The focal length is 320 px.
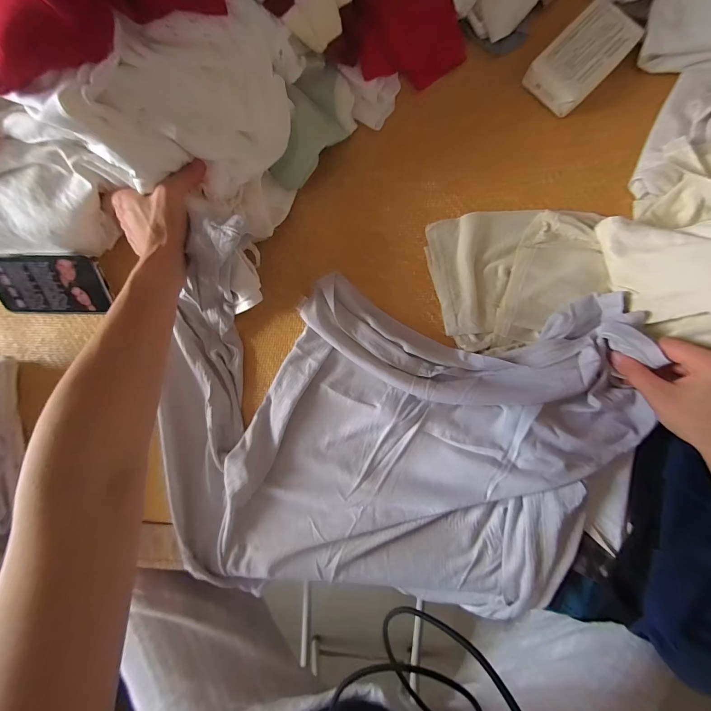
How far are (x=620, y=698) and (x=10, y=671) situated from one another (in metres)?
0.52

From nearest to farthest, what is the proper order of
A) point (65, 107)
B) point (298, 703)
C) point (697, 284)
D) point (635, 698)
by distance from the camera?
point (65, 107), point (697, 284), point (635, 698), point (298, 703)

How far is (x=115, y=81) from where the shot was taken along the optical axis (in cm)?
26.7

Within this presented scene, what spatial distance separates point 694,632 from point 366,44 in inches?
26.68

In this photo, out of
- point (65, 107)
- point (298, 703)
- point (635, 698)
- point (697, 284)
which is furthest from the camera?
point (298, 703)

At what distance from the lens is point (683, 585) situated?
316 mm

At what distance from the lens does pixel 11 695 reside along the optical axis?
5.18 inches

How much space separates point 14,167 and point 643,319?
0.63m

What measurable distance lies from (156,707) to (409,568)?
33.5cm

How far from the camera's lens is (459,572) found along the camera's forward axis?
0.38m

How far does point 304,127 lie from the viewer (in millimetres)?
356

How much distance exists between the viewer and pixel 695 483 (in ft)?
1.06

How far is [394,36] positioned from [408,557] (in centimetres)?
59.0

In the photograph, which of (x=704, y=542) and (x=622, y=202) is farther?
(x=622, y=202)

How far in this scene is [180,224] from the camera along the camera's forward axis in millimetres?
320

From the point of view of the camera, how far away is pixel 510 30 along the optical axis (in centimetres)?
36.6

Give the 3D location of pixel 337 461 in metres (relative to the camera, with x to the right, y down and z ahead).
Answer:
(-0.022, 0.128, 0.392)

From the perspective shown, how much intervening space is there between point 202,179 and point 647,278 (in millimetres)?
464

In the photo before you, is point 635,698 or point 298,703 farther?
point 298,703

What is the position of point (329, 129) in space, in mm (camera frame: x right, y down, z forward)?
(-29, -259, 373)

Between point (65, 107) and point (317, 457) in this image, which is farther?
point (317, 457)

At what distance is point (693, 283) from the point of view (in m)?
0.29

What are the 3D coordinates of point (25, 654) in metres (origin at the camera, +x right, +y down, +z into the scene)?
(-0.142, 0.128, 0.139)
